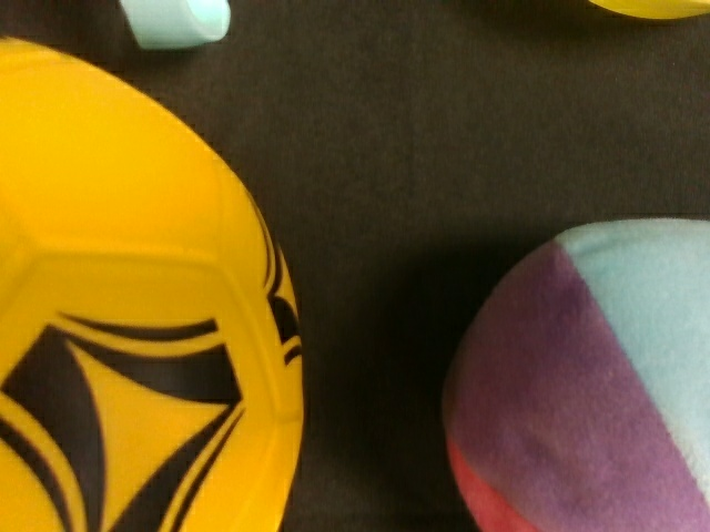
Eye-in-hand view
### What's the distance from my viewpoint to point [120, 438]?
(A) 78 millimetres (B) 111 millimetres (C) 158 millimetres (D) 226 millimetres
B

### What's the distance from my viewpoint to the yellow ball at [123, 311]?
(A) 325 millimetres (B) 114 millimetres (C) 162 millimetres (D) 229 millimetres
B

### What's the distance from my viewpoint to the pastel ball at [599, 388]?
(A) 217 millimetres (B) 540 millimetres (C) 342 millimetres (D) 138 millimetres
D

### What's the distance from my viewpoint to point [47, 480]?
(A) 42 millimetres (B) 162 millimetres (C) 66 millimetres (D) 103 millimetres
D

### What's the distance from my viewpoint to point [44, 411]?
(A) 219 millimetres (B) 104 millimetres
B

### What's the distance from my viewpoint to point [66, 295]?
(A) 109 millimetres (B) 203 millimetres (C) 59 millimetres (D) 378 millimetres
A

